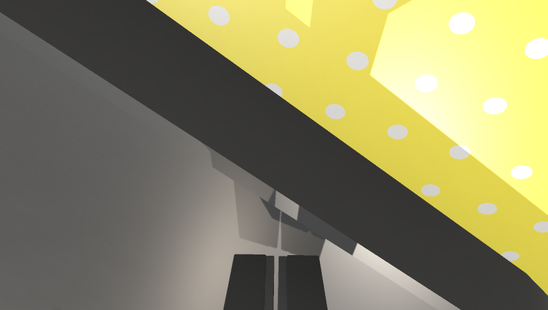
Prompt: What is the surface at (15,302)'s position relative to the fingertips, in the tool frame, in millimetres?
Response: left: 85 millimetres, then down: 48 millimetres, then forward: 42 millimetres

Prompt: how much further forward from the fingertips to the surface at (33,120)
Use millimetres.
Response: 8 millimetres

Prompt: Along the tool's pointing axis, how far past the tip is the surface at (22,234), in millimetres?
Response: 24 millimetres

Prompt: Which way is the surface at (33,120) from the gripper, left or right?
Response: left

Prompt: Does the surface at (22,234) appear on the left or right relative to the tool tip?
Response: left

